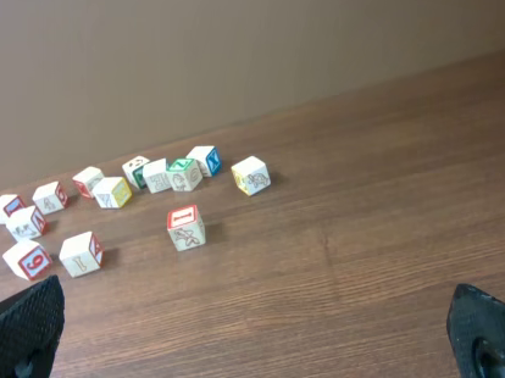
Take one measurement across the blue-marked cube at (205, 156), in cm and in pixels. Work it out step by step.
True span ≈ 4.3 cm
Endpoints: (196, 146), (217, 171)
Span in pixels = √((217 - 196)² + (171 - 146)²) = 33 px
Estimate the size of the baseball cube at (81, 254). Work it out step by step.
True span ≈ 3.9 cm
Endpoints: (75, 237), (88, 272)
Span in pixels = √((88 - 75)² + (272 - 237)²) = 37 px
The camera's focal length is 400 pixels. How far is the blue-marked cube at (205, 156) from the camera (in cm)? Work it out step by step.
Distance = focal length · true span / span in pixels = 400 · 4.3 / 33 = 52.1 cm
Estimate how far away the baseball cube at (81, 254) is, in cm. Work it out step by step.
Distance = focal length · true span / span in pixels = 400 · 3.9 / 37 = 42.2 cm
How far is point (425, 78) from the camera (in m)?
0.602
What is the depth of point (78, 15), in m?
0.533
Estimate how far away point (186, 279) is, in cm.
36.3
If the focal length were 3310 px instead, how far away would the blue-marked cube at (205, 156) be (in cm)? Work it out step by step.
Distance = focal length · true span / span in pixels = 3310 · 4.3 / 33 = 431.3 cm
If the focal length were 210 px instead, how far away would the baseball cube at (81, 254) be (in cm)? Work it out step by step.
Distance = focal length · true span / span in pixels = 210 · 3.9 / 37 = 22.1 cm
